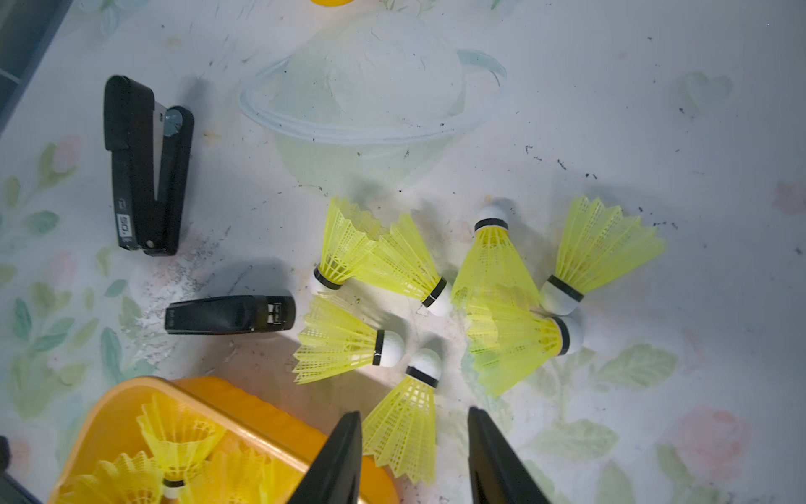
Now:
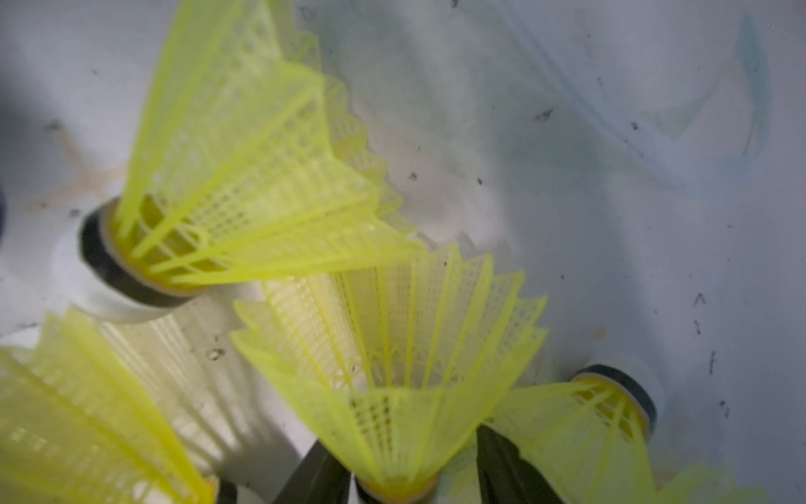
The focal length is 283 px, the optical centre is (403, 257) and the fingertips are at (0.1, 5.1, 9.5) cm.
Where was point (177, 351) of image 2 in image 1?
[347, 307]
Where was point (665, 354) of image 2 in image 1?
[529, 181]
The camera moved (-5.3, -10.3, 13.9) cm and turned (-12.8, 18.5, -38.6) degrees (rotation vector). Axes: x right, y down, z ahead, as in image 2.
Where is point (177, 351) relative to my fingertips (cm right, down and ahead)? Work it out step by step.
Same point in image 1: (347, 307)
Lens distortion: small
Corrected for the turn = (347, 307) rotated by (12.8, -18.5, 38.6) degrees = (248, 165)
Shift in y = 165 - 351 = -186 px
Pixels from centre = 165 - 257 = -92 px
Depth = (focal length * move down - pixels from centre * move ahead) / shift = (283 * (-10.3) - (-92) * 13.9) / (-186) = (-2914.9 - (-1278.8)) / (-186) = -1636.1 / (-186) = 8.8 cm
Right of the camera: about -7.0 cm
Down from the camera: about 2.7 cm
From the fingertips = (right, down, depth) - fingertips = (-7.0, 2.7, 8.8) - (0.1, 5.1, 9.5) = (-7.1, -2.4, -0.7) cm
Between the fingers? no
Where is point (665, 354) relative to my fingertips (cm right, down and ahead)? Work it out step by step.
Same point in image 1: (529, 181)
Lens distortion: small
Corrected for the turn = (529, 181) rotated by (12.8, -18.5, 38.6) degrees = (478, 189)
Shift in x = 478 - 665 = -187 px
Pixels from centre = 478 - 403 = 75 px
Depth = (focal length * move right - pixels from centre * move ahead) / shift = (283 * (-5.3) - 75 * 13.9) / (-187) = (-1499.9 - 1042.5) / (-187) = -2542.4 / (-187) = 13.6 cm
Right of the camera: about 12.6 cm
Down from the camera: about 4.3 cm
From the fingertips = (right, down, depth) - fingertips = (12.6, 4.3, 13.6) - (0.1, 5.1, 9.5) = (12.5, -0.8, 4.1) cm
Between the fingers? no
